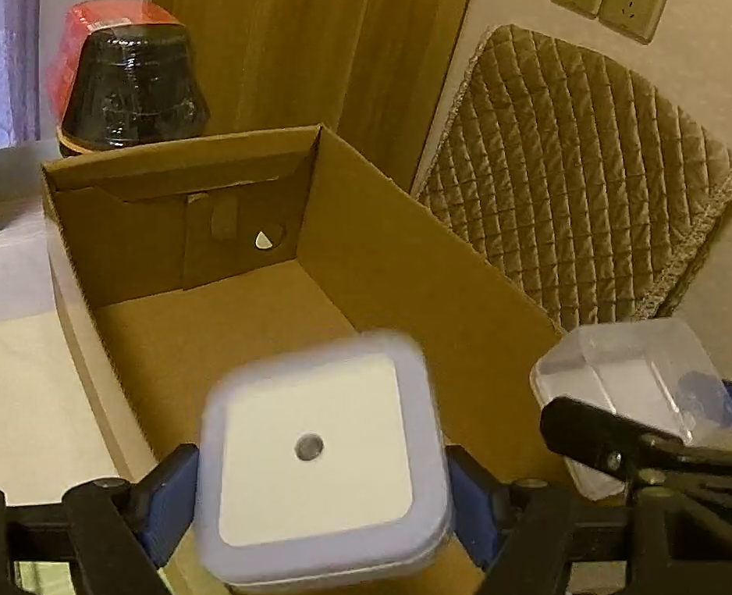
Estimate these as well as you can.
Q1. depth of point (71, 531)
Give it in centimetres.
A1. Maybe 7.9 cm.

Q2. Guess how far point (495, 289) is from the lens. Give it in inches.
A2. Its depth is about 13.0 in.

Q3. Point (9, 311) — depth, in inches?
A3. Estimated at 15.1 in.

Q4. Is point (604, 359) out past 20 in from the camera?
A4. No

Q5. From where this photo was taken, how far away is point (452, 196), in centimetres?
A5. Roughly 86.7 cm from the viewpoint.

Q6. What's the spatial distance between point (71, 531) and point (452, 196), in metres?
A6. Straight line: 0.829 m.

